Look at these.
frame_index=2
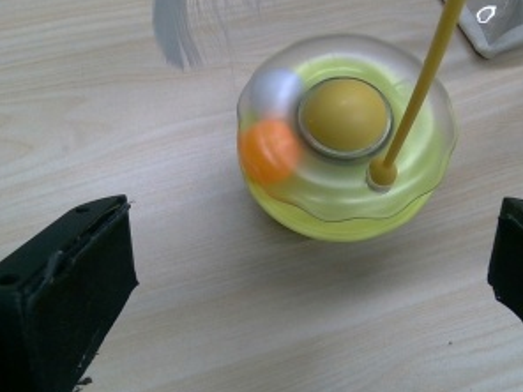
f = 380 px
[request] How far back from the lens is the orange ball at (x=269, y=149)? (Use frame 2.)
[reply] 0.149 meters
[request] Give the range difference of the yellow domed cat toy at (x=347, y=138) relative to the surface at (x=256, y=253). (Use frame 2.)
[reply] -0.046 meters
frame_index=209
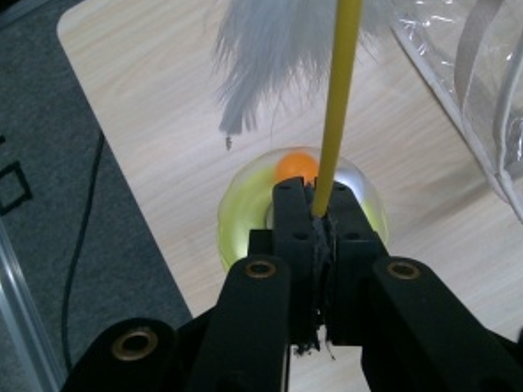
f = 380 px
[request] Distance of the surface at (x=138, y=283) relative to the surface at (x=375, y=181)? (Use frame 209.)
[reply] 0.858 meters
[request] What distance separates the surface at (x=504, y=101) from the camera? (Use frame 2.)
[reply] 0.215 meters
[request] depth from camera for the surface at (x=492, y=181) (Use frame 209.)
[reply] 0.354 meters
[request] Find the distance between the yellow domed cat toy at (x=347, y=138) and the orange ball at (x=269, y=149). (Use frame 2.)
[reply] 0.030 meters
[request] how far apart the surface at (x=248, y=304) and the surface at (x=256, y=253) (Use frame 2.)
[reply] 0.024 meters
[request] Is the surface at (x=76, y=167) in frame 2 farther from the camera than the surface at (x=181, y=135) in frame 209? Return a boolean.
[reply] False
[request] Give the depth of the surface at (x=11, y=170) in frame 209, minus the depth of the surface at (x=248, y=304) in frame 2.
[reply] 0.945 meters
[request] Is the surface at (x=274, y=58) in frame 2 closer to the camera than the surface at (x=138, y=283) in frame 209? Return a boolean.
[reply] True
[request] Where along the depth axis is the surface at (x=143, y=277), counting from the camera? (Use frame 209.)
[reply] 1.057 meters
